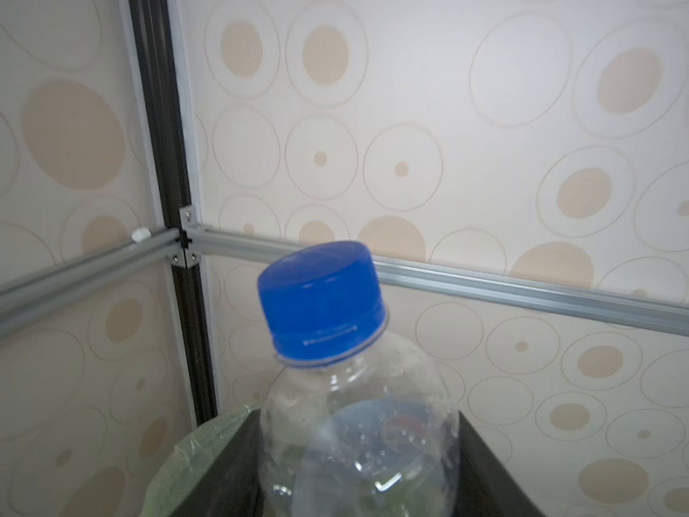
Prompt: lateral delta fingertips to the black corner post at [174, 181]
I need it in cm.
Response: Left by 25.5 cm.

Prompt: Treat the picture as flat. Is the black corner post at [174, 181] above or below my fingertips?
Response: Above.

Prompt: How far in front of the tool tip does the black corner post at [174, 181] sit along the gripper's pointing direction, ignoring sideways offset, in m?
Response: 0.370 m.

